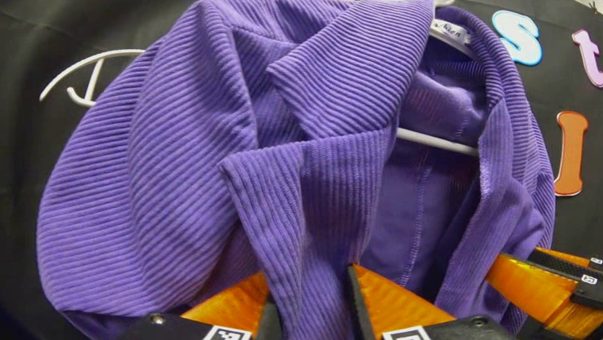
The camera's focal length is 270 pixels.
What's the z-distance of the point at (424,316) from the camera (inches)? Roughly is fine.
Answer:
3 in
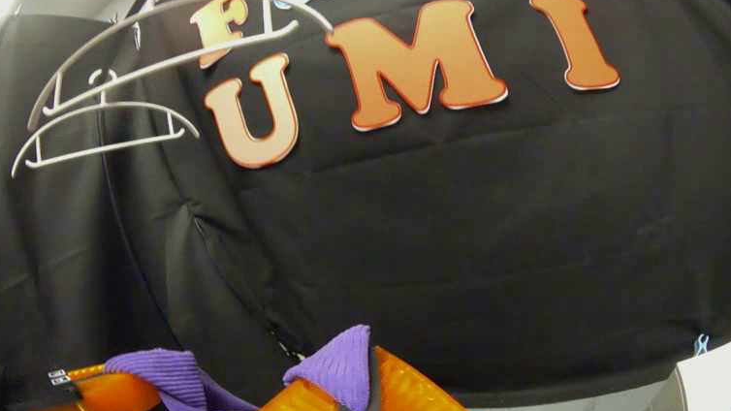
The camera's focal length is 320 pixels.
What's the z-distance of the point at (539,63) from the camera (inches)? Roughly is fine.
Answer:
22 in
